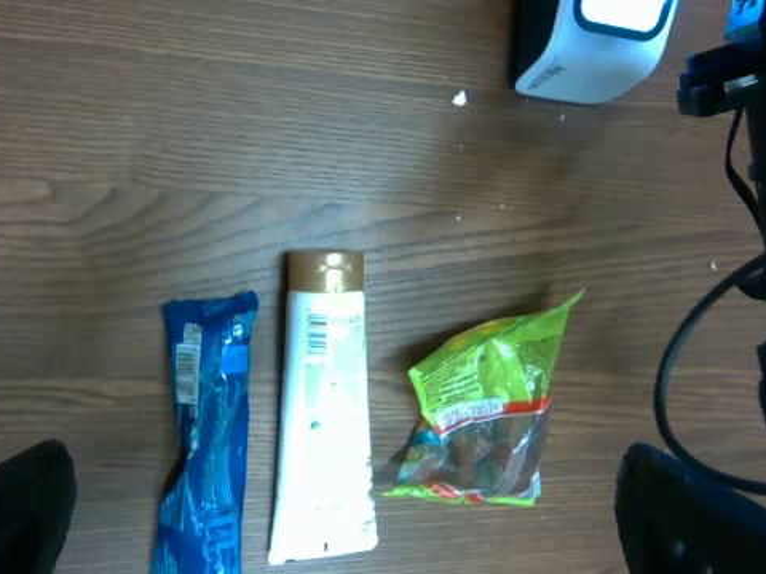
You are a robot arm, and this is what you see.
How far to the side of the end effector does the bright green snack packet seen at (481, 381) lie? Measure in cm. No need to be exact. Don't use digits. Ten centimetres to the right.
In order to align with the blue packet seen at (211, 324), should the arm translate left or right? Left.
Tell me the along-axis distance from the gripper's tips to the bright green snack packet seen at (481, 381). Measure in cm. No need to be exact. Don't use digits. Twenty-two centimetres.
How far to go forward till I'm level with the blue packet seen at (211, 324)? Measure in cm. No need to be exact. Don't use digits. Twenty-one centimetres.
